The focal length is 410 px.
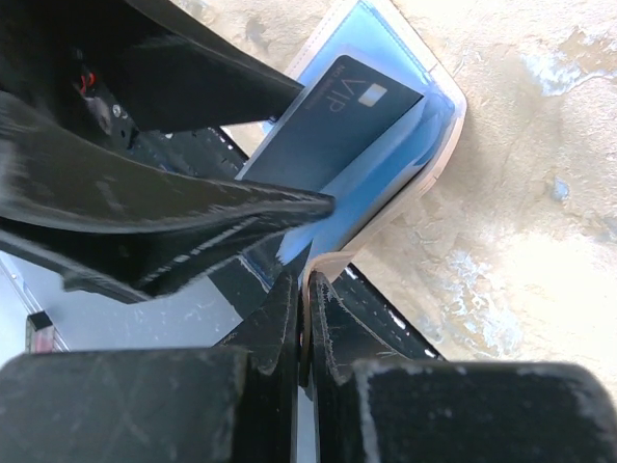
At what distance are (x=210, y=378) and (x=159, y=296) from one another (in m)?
0.131

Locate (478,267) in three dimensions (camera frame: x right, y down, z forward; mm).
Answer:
(85, 18, 203)

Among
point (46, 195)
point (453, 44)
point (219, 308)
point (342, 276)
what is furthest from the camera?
point (219, 308)

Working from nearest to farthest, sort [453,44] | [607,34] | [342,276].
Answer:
1. [607,34]
2. [453,44]
3. [342,276]

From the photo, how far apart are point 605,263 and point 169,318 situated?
1.150 ft

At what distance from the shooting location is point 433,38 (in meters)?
0.183

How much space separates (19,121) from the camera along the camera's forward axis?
7.7 cm

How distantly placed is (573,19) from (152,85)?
15.9 cm

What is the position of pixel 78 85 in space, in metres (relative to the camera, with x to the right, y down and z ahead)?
(-0.079, -0.050, 0.140)

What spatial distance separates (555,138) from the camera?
0.545 ft

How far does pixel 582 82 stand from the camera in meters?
0.155

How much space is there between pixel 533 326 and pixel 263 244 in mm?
172

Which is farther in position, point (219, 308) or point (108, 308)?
point (108, 308)

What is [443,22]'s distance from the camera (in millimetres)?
178

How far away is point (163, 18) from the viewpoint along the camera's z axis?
0.427ft

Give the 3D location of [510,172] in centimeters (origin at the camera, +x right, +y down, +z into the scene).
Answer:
(9.0, -2.6, 18.0)

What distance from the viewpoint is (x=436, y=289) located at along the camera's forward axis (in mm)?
220

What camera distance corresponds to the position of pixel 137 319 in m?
0.440

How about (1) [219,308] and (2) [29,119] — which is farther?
(1) [219,308]

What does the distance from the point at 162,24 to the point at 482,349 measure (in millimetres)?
207

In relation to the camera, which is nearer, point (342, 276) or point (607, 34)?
point (607, 34)

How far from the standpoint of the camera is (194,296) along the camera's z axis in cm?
35.7

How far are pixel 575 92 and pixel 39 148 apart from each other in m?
0.179
